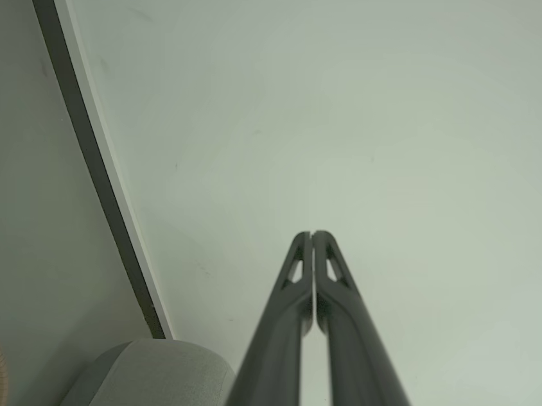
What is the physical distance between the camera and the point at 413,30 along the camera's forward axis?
0.517 meters

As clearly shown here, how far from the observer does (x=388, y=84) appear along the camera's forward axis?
56.4 centimetres

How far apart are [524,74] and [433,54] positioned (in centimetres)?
17.3

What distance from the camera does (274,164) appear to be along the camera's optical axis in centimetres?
67.1

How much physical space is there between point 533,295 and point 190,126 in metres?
0.941

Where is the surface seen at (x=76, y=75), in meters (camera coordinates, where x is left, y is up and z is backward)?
(0.366, 0.241, -0.629)

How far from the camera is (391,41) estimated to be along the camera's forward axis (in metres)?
0.530

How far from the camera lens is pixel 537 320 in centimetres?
77.1

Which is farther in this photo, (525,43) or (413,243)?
(413,243)

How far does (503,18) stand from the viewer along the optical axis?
0.485m

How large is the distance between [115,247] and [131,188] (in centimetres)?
18.7

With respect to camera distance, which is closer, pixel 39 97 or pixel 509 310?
pixel 39 97

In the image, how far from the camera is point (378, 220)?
0.701 metres

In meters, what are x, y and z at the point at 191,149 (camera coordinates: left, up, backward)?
(0.165, 0.112, -0.679)

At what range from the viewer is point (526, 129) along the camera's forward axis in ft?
1.824

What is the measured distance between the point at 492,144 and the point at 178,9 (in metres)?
0.635

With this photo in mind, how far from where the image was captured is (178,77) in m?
0.612

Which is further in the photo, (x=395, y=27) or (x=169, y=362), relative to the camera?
(x=169, y=362)

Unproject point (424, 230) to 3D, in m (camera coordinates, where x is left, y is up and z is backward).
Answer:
(-0.357, -0.064, -0.695)

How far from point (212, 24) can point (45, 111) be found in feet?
1.181

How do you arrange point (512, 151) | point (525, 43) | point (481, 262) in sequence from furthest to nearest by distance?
point (481, 262), point (512, 151), point (525, 43)

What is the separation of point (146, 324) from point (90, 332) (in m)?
0.234

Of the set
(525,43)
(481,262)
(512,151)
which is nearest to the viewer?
(525,43)
